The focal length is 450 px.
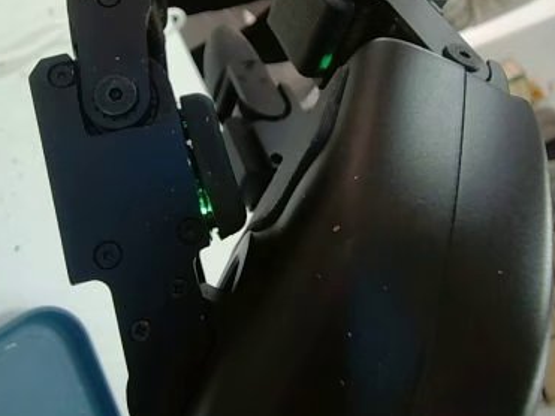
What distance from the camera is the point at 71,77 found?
0.07m

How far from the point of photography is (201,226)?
7.1cm

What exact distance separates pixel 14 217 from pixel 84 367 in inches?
3.99

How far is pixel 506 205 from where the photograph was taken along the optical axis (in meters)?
0.07

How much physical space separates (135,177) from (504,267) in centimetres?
5.4

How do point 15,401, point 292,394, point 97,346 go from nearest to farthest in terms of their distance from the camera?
1. point 292,394
2. point 15,401
3. point 97,346

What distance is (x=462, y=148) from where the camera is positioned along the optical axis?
0.231ft

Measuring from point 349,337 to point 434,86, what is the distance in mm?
42

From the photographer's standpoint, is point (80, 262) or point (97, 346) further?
point (97, 346)

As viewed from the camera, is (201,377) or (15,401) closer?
(201,377)

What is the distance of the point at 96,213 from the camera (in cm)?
6.7

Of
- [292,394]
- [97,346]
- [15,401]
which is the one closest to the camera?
[292,394]

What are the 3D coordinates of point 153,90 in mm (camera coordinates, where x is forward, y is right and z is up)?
(70, -20, 19)

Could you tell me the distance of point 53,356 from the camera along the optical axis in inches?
10.50

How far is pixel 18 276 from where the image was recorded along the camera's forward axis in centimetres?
26.0

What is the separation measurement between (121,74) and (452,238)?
0.178 ft

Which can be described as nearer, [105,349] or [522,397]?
[522,397]

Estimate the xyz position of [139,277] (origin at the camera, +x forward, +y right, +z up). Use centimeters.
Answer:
(6.8, -2.1, -1.0)

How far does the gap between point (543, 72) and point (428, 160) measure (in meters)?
3.29

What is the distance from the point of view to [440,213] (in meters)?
0.07

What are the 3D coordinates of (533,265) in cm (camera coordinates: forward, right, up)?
(6.7, 3.5, -0.8)

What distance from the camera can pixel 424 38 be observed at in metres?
0.09
